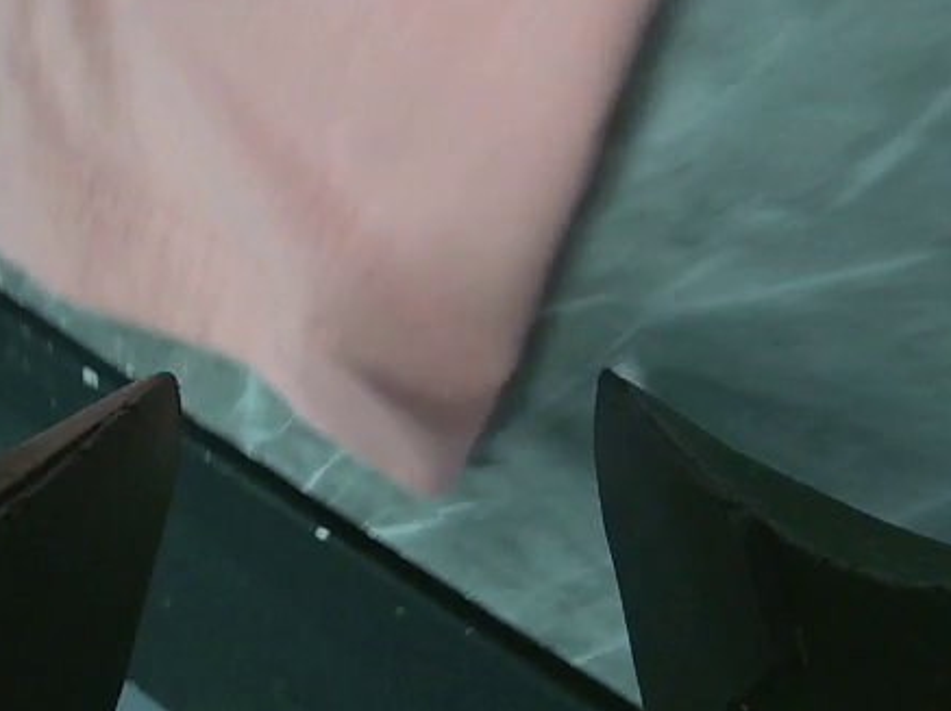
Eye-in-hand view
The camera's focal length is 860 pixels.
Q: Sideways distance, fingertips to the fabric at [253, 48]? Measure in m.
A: 0.027 m to the left
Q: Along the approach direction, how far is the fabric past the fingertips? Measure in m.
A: approximately 0.064 m
